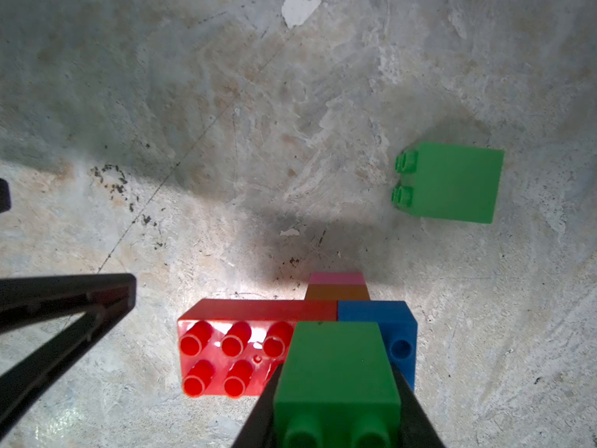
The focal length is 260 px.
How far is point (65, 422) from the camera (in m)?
0.165
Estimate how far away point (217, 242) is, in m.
0.148
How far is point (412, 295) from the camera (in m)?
0.153
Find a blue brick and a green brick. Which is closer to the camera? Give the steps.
Blue brick: pixel (389, 313), depth ≈ 10.1 cm
Green brick: pixel (335, 403), depth ≈ 6.1 cm
Comparison: 6.1 < 10.1
Closer to the camera: green brick
